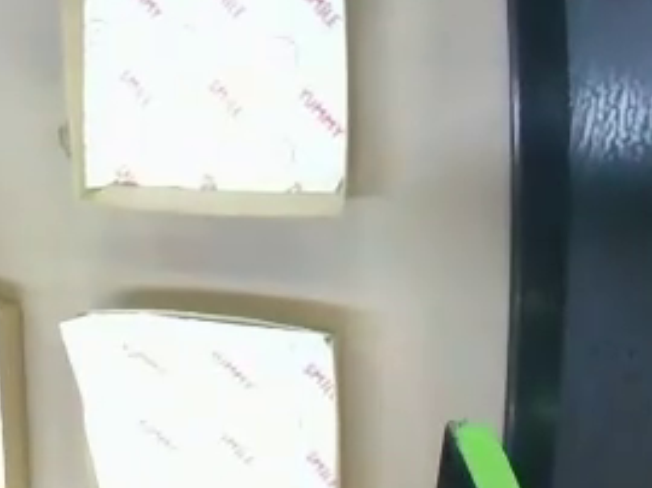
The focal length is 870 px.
true distance pixel column 365, row 88 to pixel column 643, row 27 ... 5 inches
true distance pixel column 363, row 288 to pixel column 517, row 155 ... 4 inches
pixel column 365, row 88 z-depth ... 14 inches
distance camera to pixel column 363, row 288 ... 15 inches
pixel column 404, row 122 to pixel column 163, row 80 straight line ... 5 inches
farther of pixel column 643, row 27 and pixel column 163, row 80 ... pixel column 163, row 80
pixel column 517, row 155-pixel column 269, row 27 closer to camera ... pixel column 517, row 155
pixel column 404, row 122 distance from viewpoint ... 14 inches
